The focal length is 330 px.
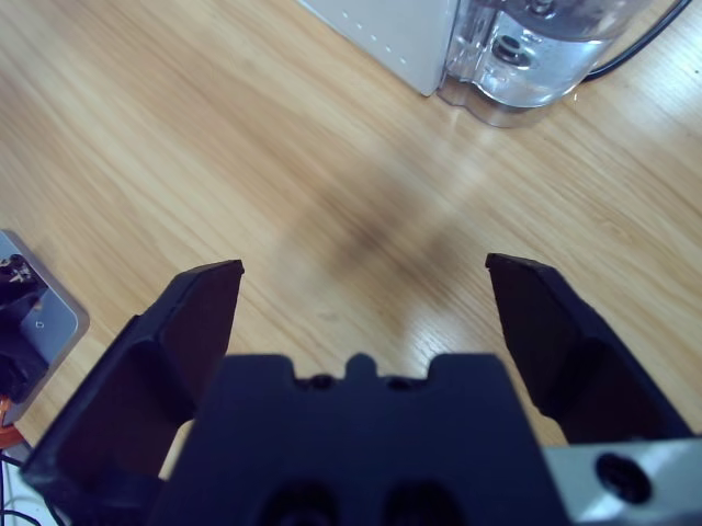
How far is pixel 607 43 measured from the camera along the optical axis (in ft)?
0.459

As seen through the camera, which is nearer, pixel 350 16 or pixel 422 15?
pixel 422 15

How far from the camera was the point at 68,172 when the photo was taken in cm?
24.1

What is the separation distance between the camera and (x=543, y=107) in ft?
0.635

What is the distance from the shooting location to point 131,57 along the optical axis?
23.9 centimetres

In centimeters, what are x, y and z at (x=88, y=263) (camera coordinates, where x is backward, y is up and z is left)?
(-23.7, 1.1, 19.9)

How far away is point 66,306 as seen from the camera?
0.752 feet

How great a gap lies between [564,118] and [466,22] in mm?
100

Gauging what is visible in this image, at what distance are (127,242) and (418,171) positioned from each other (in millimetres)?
212

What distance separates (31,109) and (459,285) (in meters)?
0.355

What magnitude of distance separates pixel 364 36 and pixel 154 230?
19.4cm

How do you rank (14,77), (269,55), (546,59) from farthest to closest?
(14,77) > (269,55) > (546,59)

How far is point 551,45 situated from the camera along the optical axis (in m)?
0.140

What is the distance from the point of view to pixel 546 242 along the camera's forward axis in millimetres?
207

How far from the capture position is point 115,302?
234 millimetres

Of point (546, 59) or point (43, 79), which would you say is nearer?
point (546, 59)

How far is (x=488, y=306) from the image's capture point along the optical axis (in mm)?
209

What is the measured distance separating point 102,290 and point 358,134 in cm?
21.5

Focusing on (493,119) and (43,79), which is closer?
(493,119)

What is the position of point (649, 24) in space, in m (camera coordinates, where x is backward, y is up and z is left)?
(-0.204, 0.169, -0.192)

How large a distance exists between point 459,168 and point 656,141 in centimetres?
12.5

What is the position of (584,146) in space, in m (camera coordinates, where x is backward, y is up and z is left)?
(-0.207, 0.085, -0.143)

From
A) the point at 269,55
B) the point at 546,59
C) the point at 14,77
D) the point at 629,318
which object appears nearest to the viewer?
the point at 546,59
